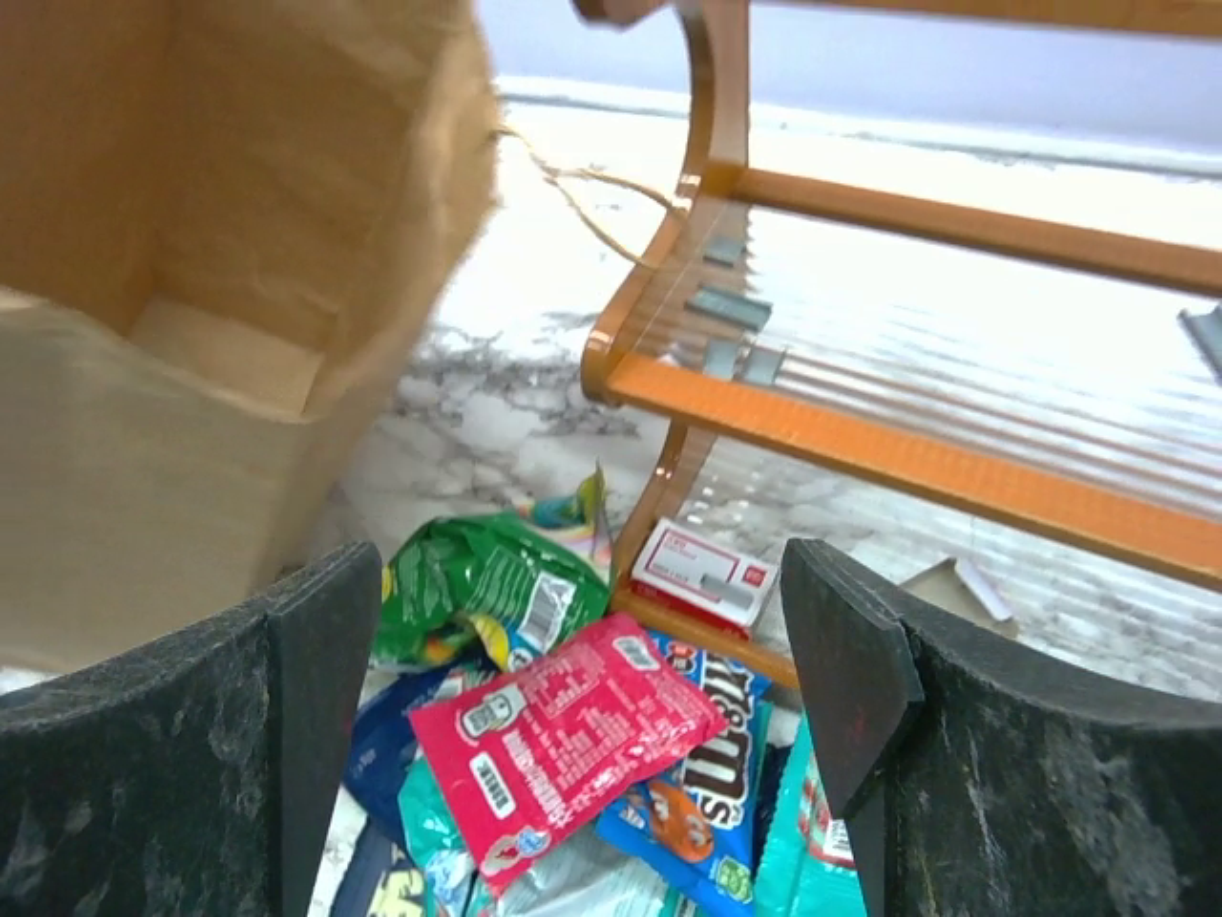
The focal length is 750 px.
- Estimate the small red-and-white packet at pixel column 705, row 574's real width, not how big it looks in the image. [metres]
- The real width of the small red-and-white packet at pixel column 705, row 574 is roughly 0.039 metres.
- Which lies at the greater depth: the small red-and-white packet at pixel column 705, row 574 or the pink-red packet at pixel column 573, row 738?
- Of the two, the small red-and-white packet at pixel column 705, row 574 and the pink-red packet at pixel column 573, row 738, the farther is the small red-and-white packet.
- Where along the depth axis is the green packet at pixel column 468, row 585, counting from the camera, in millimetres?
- The camera sees the green packet at pixel column 468, row 585 at a depth of 329 millimetres.
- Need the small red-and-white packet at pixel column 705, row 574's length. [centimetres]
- From one end to the other, the small red-and-white packet at pixel column 705, row 574 is roughly 6.8 centimetres.
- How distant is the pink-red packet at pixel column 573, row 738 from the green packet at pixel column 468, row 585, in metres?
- The distance separating the green packet at pixel column 468, row 585 and the pink-red packet at pixel column 573, row 738 is roughly 0.082 metres.
